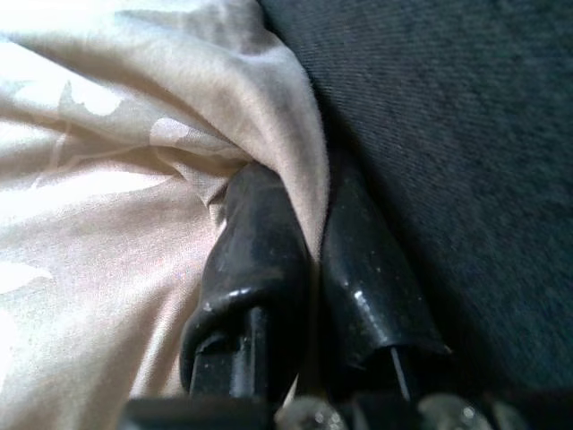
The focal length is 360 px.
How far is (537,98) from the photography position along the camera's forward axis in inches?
2.67

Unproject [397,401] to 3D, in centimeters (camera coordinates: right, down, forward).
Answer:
(1.6, 2.8, 5.3)

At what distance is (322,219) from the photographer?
6.0 cm

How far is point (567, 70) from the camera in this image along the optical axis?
0.06 m

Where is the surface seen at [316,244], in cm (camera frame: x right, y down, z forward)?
(0.5, 0.5, 5.9)

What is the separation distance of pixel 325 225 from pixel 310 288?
11 millimetres

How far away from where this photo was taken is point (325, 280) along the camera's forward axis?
0.185 ft

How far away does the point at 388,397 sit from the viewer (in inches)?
2.11

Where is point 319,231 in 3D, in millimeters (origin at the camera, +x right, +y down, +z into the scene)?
(5, 3, 59)

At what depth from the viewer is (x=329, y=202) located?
0.06 m

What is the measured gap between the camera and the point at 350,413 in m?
0.05

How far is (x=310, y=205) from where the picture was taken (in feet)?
0.20

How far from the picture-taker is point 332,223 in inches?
2.30
